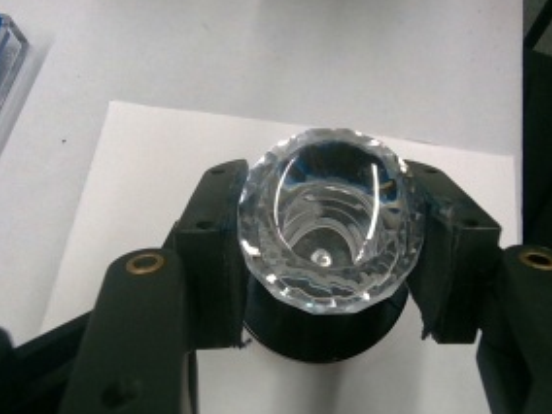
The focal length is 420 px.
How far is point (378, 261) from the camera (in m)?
0.086
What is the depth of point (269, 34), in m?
0.164
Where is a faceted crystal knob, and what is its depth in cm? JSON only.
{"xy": [331, 220], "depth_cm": 9.3}
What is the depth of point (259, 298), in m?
0.104
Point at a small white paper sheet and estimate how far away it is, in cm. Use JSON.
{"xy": [391, 403], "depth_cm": 12.6}
